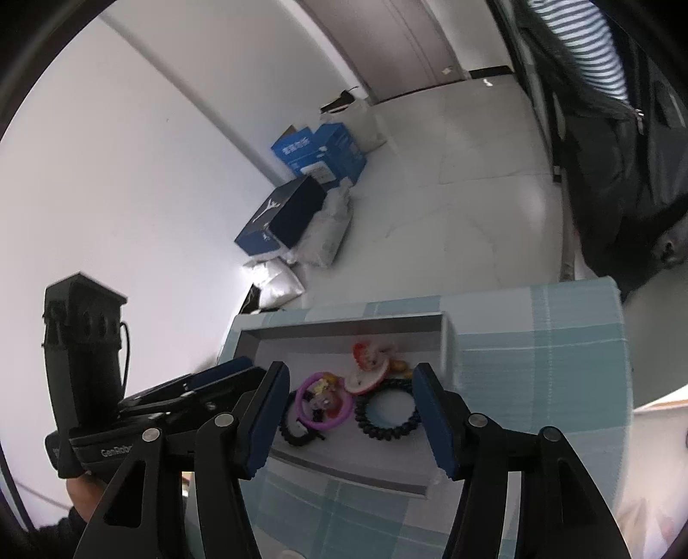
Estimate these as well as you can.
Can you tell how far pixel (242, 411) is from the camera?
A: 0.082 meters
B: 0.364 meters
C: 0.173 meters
A
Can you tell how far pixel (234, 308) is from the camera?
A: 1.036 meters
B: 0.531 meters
A
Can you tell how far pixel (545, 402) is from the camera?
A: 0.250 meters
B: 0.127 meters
B
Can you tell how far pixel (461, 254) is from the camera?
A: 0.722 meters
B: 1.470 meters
A
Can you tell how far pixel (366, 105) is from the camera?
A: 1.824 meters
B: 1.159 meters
B
